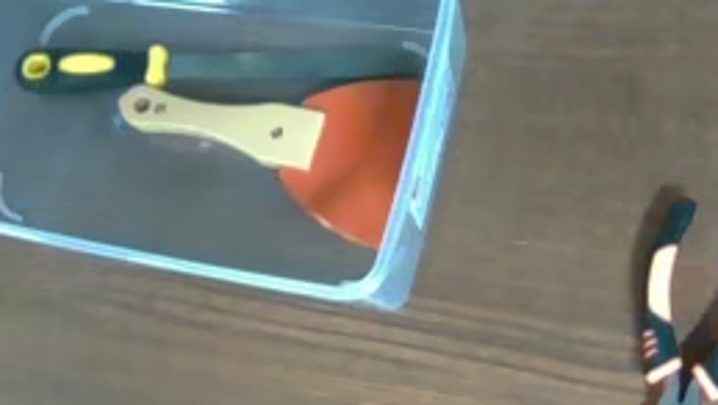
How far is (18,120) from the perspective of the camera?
0.58m

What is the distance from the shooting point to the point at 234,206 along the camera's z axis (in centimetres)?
52.4

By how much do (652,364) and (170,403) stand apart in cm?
25.7

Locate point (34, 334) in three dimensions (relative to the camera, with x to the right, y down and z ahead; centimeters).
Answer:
(-19.4, 7.9, 53.3)

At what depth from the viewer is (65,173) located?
1.835 ft

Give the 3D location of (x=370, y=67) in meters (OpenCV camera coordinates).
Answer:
(0.006, -0.078, 0.525)

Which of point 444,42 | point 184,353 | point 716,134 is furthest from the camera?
point 184,353

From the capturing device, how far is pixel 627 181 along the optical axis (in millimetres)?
470

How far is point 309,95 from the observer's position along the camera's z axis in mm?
527

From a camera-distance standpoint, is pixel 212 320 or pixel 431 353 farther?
pixel 212 320

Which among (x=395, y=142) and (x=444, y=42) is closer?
(x=444, y=42)

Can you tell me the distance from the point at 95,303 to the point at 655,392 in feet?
1.03

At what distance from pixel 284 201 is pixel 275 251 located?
29 millimetres

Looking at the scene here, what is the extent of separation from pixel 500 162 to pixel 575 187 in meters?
0.04

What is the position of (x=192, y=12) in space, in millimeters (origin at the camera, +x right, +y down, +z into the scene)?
(-105, -120, 567)

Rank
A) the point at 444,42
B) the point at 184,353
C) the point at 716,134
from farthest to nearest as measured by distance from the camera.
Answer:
the point at 184,353, the point at 716,134, the point at 444,42

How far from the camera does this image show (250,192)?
0.52 metres

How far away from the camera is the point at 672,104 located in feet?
1.56

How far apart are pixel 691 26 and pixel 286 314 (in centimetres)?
26.8

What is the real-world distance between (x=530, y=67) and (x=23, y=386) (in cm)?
34.6

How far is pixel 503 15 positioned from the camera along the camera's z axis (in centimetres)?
51.5

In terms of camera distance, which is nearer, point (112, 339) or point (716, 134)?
point (716, 134)

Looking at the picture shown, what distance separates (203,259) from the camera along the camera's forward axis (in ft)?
1.70
